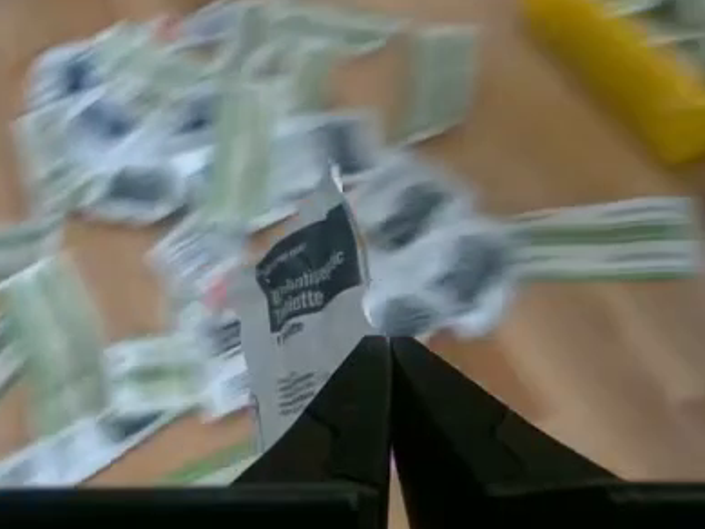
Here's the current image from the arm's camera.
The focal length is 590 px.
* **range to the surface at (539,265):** 0.25 m
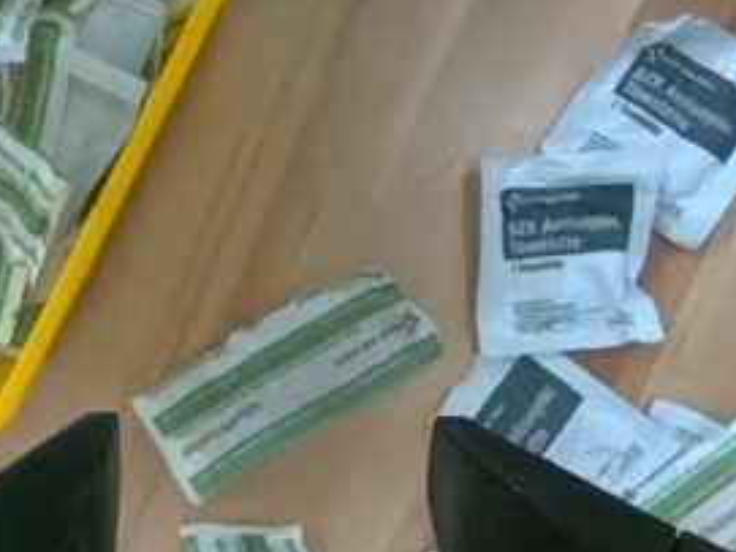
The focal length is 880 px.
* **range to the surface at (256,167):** 0.25 m
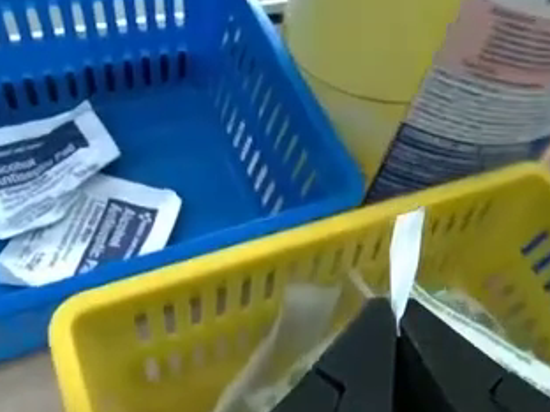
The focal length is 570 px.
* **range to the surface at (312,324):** 0.16 m
